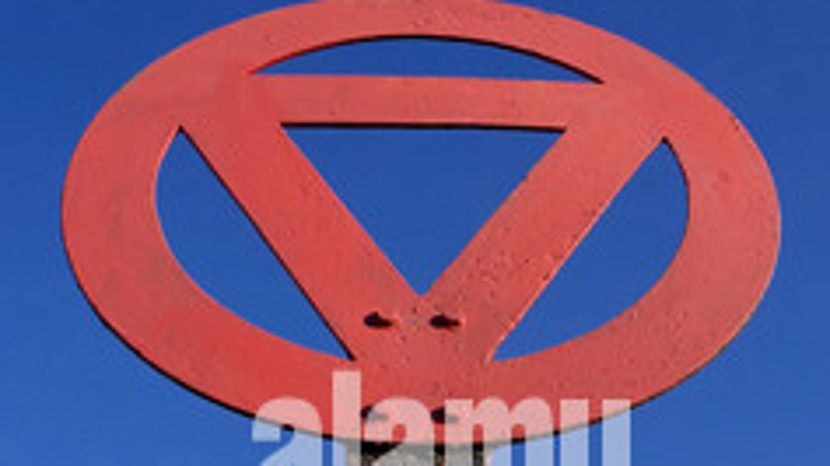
Q1. What's the camera depth reading for the red painted metal seen at column 358, row 271? Roughly is fine. Say it as you would aloud.
A1. one hundred thirty-two centimetres

